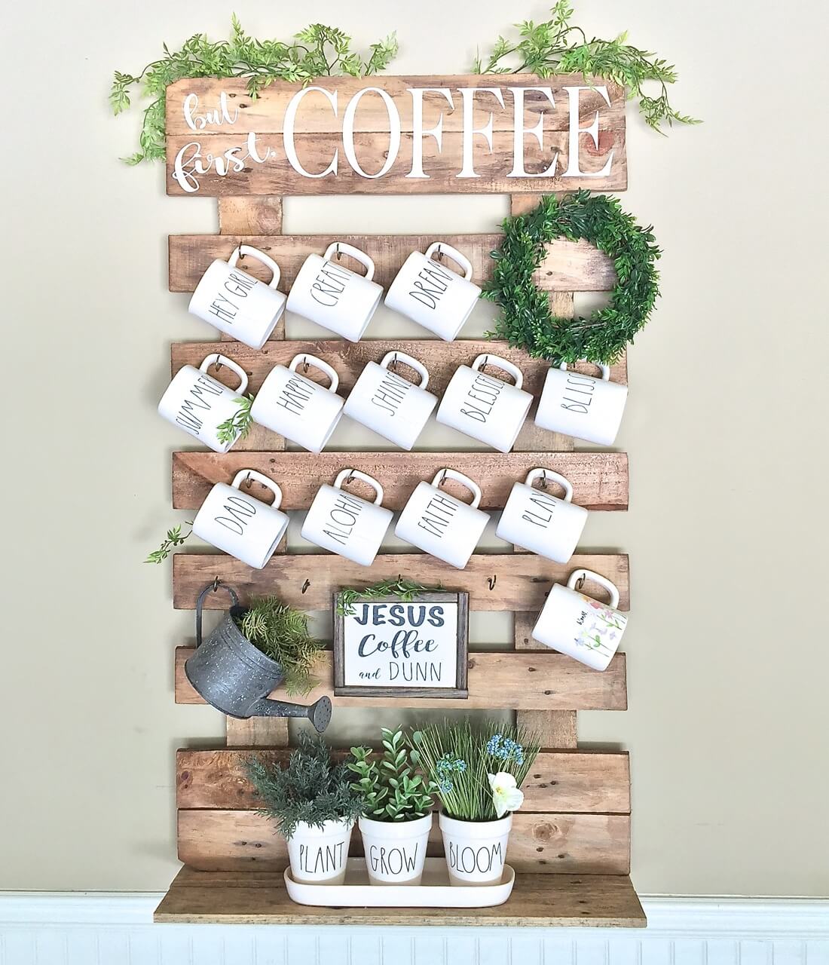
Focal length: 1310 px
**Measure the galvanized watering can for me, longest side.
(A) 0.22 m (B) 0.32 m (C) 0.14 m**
(A) 0.22 m

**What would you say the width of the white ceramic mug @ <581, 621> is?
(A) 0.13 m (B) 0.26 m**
(A) 0.13 m

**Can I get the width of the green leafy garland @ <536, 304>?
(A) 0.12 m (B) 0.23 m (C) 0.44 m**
(B) 0.23 m

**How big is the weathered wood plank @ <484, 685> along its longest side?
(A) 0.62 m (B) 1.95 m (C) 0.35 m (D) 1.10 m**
(A) 0.62 m

